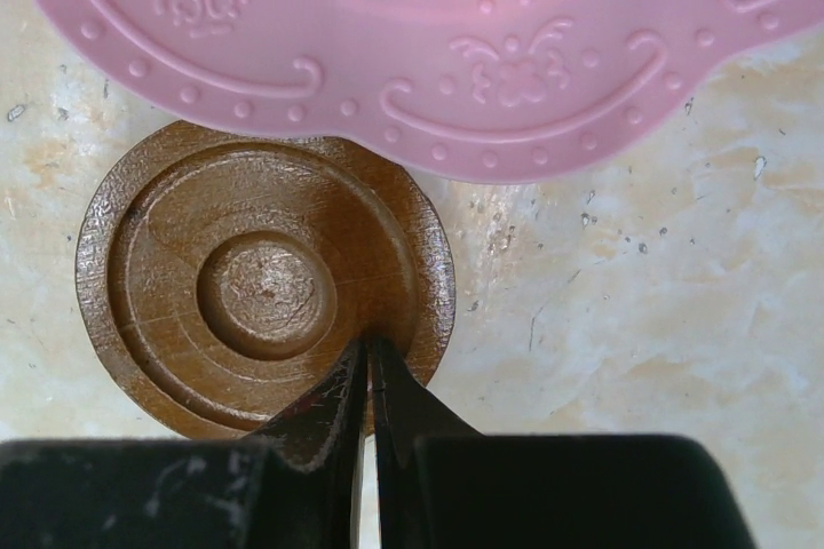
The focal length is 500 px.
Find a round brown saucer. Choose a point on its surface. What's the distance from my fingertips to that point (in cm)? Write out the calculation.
Where the fingertips would meet: at (371, 346), depth ~ 14.9 cm
Round brown saucer: at (264, 246), depth ~ 15.0 cm
Forward = object depth - fingertip depth = 15.0 - 14.9 = 0.1 cm
Right of the fingertips ~ -3.2 cm
Down from the fingertips ~ -3.0 cm
Distance = sqrt(forward**2 + right**2 + down**2) = sqrt(0.1**2 + (-3.2)**2 + (-3.0)**2) = 4.4 cm
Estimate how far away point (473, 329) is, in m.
0.160
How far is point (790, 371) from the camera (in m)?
0.166
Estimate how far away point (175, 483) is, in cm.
3.1
